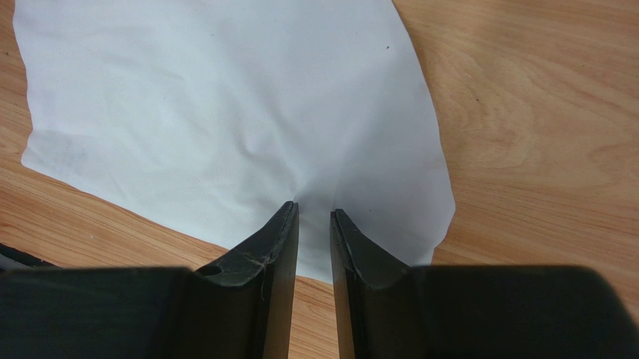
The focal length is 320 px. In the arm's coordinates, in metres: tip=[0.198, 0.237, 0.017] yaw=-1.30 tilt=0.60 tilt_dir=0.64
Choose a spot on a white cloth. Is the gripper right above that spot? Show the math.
White cloth: at (220, 108)
Going straight down, the gripper lands at: (316, 211)
Error right in the picture: about -0.044 m
Error up in the picture: about 0.047 m
Picture right, in the arm's axes = (cos(yaw), sin(yaw)) = (cos(-1.30), sin(-1.30)) = (0.267, -0.964)
Picture up, in the arm's axes = (-sin(yaw), cos(yaw)) = (0.964, 0.267)
Move = error right * picture right + error up * picture up = -0.044 * (0.267, -0.964) + 0.047 * (0.964, 0.267) = (0.034, 0.055) m
New position = tip + move = (0.198, 0.237) + (0.034, 0.055) = (0.232, 0.292) m
Length of the move = sqrt(0.034^2 + 0.055^2) = 0.065 m
Lined up (within 0.02 m)? 0.065 >= 0.02, so no
